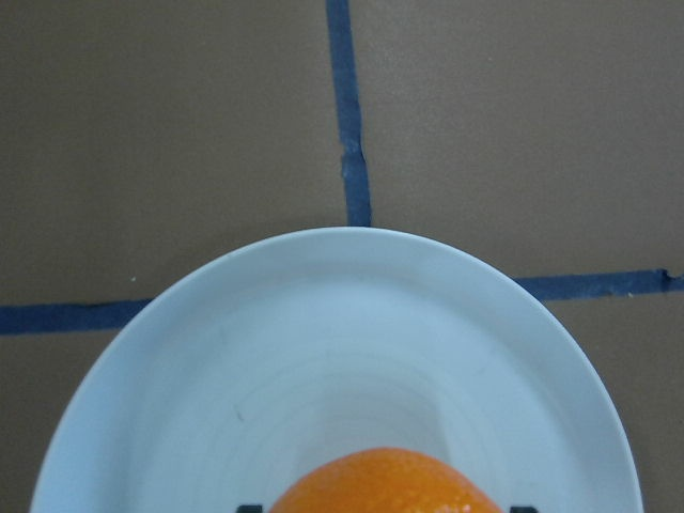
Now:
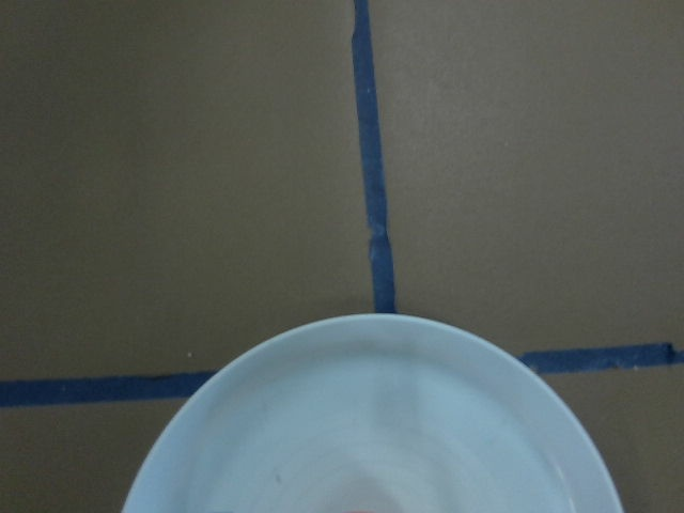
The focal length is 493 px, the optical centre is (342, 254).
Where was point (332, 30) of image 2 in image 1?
out of view
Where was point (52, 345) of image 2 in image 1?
out of view
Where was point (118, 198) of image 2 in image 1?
[47, 147]
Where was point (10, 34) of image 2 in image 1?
out of view
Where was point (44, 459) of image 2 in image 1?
out of view
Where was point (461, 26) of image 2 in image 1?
out of view
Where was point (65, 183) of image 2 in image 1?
out of view
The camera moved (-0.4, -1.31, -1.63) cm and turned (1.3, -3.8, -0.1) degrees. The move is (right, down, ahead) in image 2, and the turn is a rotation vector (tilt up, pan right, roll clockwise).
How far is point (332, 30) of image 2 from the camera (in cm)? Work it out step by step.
Match in image 1: out of view, so can't triangulate
Depth ≈ 24.3 cm
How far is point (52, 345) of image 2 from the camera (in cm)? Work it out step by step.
Match in image 1: out of view, so can't triangulate
Depth ≈ 20.4 cm
